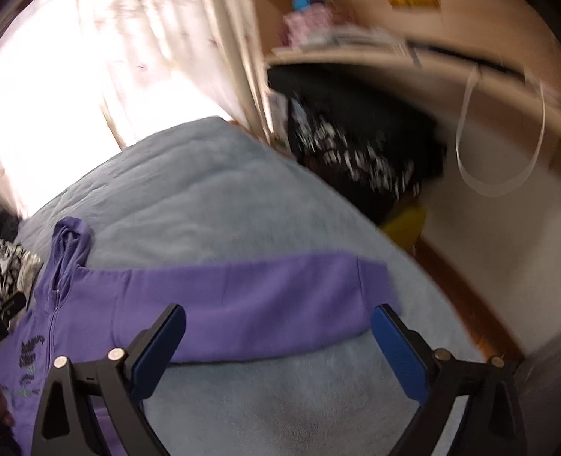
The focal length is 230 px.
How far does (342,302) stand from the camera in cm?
24.4

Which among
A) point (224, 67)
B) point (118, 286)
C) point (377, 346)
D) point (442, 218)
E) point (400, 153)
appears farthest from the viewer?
point (224, 67)

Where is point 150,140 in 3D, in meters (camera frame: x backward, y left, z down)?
(-0.921, 0.618, -0.427)

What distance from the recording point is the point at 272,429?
16.0cm

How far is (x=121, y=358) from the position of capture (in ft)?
0.19

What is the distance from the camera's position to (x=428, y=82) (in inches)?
19.47

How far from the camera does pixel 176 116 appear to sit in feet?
3.33

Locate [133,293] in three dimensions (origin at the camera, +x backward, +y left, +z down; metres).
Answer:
(-0.307, 0.239, 0.103)

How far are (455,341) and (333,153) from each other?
59.3cm

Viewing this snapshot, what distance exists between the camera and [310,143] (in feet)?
2.53

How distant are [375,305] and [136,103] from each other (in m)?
1.30

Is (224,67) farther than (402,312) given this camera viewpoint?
Yes

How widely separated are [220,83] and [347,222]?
3.251 ft

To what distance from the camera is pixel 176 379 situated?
207 mm

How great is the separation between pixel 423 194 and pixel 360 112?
0.38 m

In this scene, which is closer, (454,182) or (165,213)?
(165,213)

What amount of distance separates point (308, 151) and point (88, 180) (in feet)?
3.33

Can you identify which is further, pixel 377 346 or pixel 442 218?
pixel 442 218

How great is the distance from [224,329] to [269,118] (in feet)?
3.86

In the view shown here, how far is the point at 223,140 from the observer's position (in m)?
0.71

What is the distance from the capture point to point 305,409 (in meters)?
0.17

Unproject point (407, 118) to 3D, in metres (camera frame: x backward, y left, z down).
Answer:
(-0.509, -0.348, -0.305)

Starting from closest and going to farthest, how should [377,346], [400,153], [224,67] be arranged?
1. [377,346]
2. [400,153]
3. [224,67]
